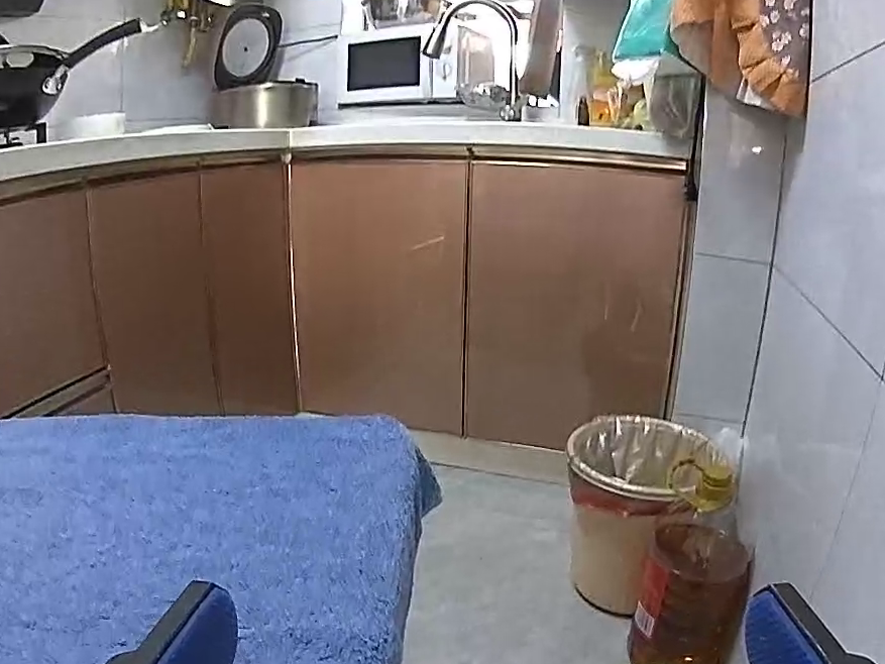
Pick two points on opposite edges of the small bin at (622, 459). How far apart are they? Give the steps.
True span: about 33.2 cm
Opposite edges: (570, 573), (670, 421)
Span in pixels = sqrt((670 - 570)^2 + (573 - 421)^2) = 182 px
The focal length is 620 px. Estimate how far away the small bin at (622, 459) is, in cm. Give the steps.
Depth = focal length * true span / span in pixels = 620 * 33.2 / 182 = 113.1 cm
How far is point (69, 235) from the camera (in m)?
0.771
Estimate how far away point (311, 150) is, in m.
1.284
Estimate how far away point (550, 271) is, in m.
1.255
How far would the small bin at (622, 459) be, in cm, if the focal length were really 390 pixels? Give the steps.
Depth = focal length * true span / span in pixels = 390 * 33.2 / 182 = 71.1 cm
